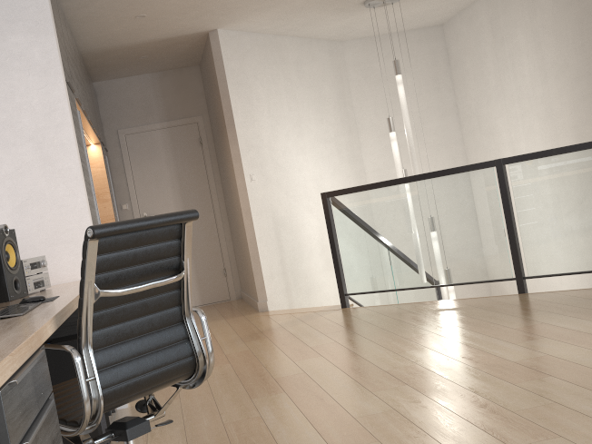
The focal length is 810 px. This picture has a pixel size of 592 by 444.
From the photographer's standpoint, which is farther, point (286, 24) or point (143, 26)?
point (286, 24)

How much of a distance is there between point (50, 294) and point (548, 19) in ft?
17.9

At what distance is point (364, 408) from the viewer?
11.8 ft

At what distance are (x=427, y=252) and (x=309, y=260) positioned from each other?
80.2 inches

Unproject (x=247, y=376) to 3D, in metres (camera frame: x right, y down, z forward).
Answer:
(-0.29, 0.91, 4.73)

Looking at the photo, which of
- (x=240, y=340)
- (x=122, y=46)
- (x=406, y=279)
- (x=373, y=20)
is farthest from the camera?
(x=373, y=20)

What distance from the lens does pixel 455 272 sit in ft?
20.7

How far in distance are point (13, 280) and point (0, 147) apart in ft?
3.39

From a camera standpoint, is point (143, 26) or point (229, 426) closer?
point (229, 426)

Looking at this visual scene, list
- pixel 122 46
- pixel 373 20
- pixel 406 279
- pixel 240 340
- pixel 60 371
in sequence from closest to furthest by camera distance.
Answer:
1. pixel 60 371
2. pixel 240 340
3. pixel 406 279
4. pixel 122 46
5. pixel 373 20

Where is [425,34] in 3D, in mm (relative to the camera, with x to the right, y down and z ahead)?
(1503, -2184, 9578)

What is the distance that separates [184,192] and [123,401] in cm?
672

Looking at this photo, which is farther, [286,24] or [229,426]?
[286,24]

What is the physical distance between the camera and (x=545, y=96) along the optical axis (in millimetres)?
7621

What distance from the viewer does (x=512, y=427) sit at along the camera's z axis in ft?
9.85

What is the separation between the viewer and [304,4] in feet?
23.9

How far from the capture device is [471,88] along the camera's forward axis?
9.15 m

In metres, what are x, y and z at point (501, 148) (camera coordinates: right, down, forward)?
(2.16, -0.77, 8.69)

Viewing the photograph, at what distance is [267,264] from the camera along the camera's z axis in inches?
302

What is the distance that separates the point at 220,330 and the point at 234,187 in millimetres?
1631

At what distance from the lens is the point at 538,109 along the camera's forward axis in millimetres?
7777

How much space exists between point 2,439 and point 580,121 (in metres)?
6.51

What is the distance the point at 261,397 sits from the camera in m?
4.14
